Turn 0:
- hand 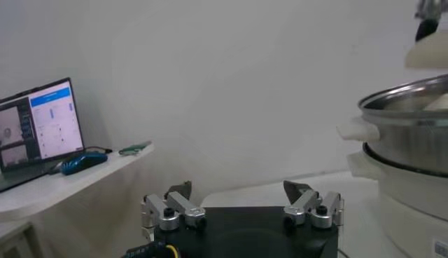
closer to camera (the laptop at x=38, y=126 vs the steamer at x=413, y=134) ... The steamer
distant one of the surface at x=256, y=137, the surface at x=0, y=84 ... The surface at x=0, y=84
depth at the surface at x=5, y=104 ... 77 cm
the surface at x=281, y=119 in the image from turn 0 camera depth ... 66 cm
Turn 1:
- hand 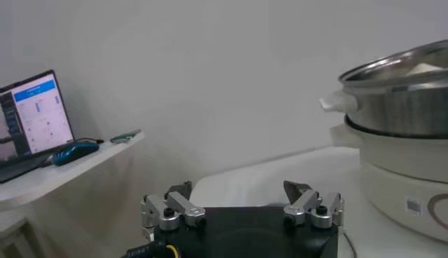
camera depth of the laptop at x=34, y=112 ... 72 cm
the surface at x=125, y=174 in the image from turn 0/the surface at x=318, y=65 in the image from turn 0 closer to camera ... The surface at x=318, y=65 in the image from turn 0
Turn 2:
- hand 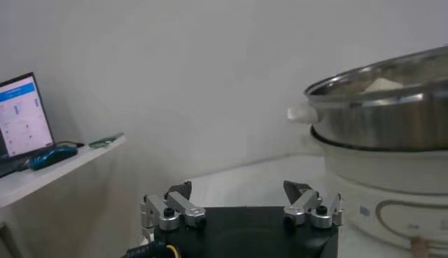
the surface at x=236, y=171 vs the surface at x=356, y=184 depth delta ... 39 cm
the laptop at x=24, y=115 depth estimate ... 71 cm
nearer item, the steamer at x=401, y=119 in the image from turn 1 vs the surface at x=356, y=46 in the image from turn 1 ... The steamer at x=401, y=119 in the image from turn 1
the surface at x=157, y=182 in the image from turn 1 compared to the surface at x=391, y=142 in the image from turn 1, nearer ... The surface at x=391, y=142 in the image from turn 1
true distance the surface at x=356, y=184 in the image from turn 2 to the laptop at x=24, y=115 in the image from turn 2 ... 91 cm
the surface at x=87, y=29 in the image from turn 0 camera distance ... 74 cm
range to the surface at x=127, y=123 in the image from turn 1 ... 78 cm
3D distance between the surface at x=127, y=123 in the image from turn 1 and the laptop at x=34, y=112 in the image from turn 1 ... 28 cm
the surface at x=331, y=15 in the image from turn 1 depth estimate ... 59 cm
